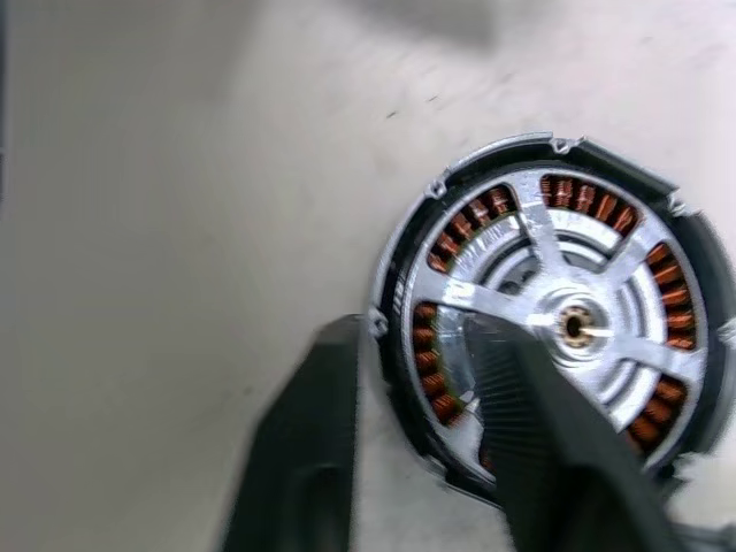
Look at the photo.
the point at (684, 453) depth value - 11.6 cm
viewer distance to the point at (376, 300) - 11.8 cm
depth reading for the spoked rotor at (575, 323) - 10.9 cm
